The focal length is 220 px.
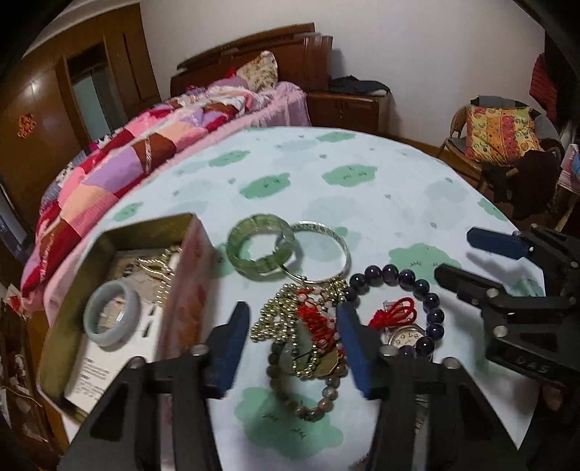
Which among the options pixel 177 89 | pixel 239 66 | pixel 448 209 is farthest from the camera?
pixel 177 89

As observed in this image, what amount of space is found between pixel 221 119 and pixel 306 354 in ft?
3.940

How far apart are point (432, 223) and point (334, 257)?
11.1 cm

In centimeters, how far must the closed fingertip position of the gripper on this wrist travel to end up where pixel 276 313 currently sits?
3.0

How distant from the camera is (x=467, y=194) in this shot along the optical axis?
0.676 feet

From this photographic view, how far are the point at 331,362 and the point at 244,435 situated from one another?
75mm

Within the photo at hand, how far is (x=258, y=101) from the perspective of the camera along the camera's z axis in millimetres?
1108

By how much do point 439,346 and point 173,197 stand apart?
1.164 feet

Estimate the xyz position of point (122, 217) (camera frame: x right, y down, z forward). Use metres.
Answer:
(-0.270, -0.052, 0.276)

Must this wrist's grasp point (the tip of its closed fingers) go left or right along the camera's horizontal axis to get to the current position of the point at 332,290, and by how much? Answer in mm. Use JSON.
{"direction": "right", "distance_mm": 30}

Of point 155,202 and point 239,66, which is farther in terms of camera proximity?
point 239,66

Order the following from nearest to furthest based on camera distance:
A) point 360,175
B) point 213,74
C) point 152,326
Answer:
point 152,326, point 360,175, point 213,74

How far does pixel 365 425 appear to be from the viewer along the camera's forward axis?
3.83 inches

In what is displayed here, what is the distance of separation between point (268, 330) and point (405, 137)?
1.921 metres

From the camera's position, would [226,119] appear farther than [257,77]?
No

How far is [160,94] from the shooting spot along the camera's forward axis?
2.341 m

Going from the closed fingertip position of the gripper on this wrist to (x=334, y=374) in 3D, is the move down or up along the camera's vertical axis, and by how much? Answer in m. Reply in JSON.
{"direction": "down", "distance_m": 0.042}

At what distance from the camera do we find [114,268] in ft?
0.675

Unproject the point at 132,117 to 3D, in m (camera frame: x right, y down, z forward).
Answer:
(-2.240, -1.859, 2.097)

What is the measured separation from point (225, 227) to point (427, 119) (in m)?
1.831

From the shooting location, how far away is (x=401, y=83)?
46.45 inches

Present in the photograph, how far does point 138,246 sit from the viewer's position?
0.213 m

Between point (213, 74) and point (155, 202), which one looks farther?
point (213, 74)

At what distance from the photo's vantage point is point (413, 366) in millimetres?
65

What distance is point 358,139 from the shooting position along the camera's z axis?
1.057ft

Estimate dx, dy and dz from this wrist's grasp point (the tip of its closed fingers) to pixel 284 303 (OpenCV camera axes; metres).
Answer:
(-0.006, 0.003, 0.024)

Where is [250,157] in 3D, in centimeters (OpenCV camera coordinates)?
(-6.6, -14.5, 32.4)
